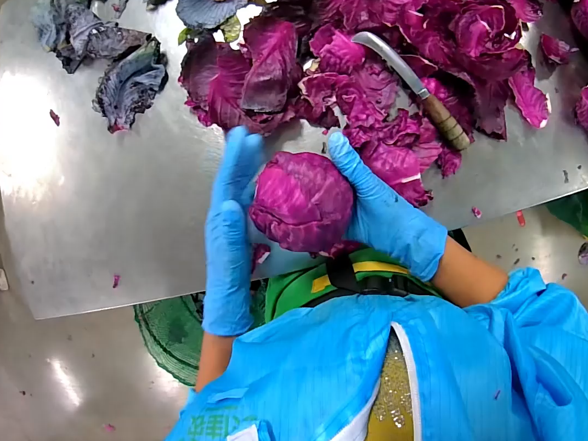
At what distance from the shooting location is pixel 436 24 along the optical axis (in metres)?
0.385

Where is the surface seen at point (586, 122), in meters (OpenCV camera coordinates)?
(0.457, -0.154, 0.366)

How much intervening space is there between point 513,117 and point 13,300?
2.193 m

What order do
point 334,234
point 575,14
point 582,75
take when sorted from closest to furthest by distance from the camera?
1. point 334,234
2. point 575,14
3. point 582,75

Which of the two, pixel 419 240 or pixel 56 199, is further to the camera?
pixel 56 199

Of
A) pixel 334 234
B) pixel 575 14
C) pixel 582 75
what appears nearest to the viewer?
pixel 334 234

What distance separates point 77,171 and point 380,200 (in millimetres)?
473

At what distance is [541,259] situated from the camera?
47.50 inches

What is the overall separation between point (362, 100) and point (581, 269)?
5.149ft

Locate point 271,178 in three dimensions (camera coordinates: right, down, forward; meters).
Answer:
(-0.020, -0.038, 0.299)

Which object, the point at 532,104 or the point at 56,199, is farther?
the point at 56,199

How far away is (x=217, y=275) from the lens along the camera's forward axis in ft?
1.082

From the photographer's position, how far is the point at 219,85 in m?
0.407

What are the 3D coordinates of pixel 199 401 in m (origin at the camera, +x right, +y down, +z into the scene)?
(-0.073, 0.135, 0.220)

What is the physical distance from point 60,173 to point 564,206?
149.4 cm

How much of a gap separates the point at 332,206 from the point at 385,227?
0.062 metres

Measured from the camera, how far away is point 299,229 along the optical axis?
28.6 cm

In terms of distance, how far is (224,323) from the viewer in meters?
0.346

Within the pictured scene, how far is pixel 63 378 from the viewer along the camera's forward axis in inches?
56.77

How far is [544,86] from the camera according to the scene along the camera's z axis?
1.287 ft

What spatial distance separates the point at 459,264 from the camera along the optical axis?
0.320m

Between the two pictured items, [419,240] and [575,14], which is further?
[575,14]

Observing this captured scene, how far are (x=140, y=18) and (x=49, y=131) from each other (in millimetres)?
252
